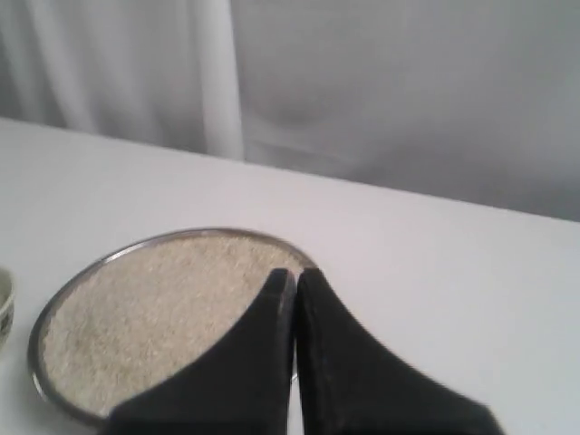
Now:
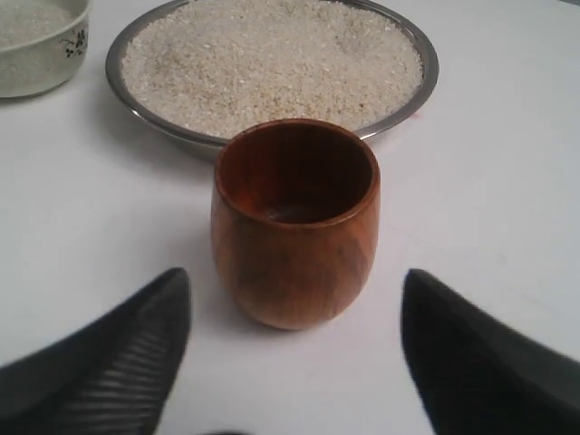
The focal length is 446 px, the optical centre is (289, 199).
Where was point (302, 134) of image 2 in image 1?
out of view
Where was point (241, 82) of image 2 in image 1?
[154, 354]
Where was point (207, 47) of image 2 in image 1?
[123, 320]
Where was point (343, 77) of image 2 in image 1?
hidden
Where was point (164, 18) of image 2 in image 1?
[87, 281]
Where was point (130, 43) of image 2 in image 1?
[54, 317]
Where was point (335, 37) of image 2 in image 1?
[243, 275]
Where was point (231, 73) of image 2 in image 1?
[145, 345]
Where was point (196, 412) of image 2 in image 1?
out of view
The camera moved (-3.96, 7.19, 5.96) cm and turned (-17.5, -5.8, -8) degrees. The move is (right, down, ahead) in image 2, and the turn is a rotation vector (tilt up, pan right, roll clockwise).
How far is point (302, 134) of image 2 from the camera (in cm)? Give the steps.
In image 1: out of view, so can't triangulate
Depth ≈ 20.4 cm
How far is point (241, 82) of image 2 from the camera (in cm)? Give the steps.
In image 1: (154, 354)
Lens distortion: small
With the camera's turn undone = (154, 354) rotated by (17.5, 5.8, 8) degrees = (198, 195)
Parallax in y = 195 − 82 = 113 px
Pixels from centre = 195 − 199 = -4 px
Depth = (focal length × move down − pixels from centre × move ahead) / parallax = (446 × 7.19 − (-4) × 5.96) / 113 = (3206.74 − (-23.84)) / 113 = 3230.58 / 113 = 28.6 cm
